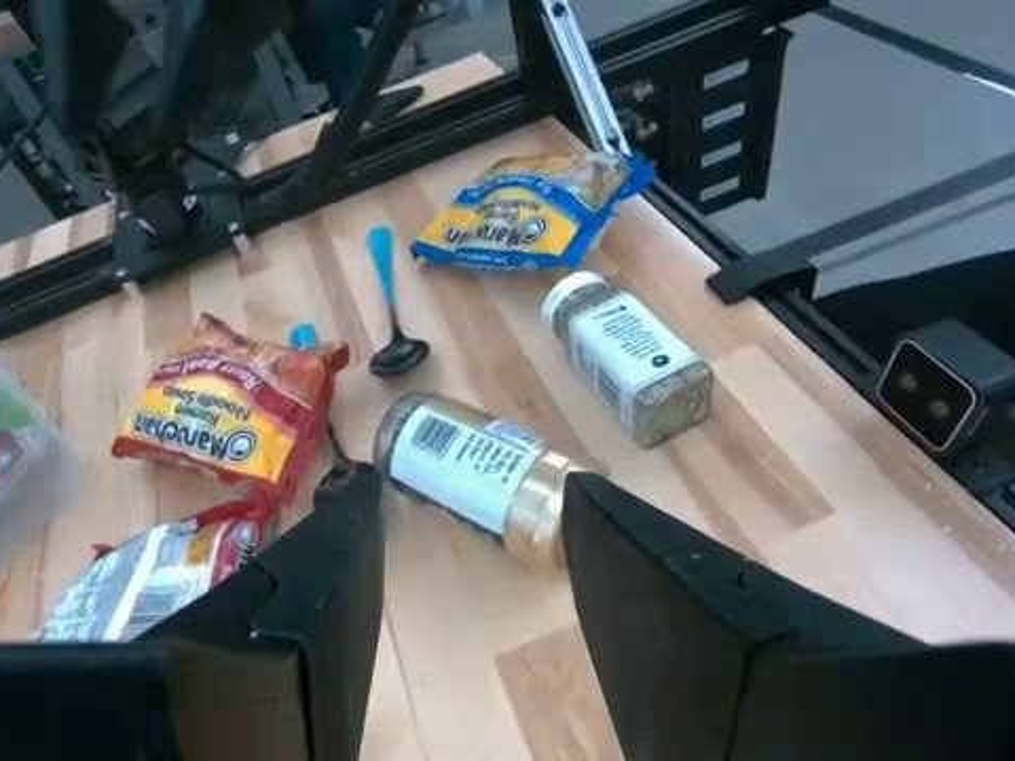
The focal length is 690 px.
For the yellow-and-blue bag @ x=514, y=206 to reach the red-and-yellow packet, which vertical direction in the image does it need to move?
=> down
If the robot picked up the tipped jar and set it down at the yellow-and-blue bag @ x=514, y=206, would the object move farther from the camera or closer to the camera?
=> farther
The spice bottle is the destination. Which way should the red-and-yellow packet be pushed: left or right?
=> right
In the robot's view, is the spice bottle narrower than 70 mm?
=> yes
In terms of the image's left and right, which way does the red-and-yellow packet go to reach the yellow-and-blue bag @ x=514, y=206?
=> right
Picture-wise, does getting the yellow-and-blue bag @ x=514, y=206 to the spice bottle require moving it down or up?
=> down
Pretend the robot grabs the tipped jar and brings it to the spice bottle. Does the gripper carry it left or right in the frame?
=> right
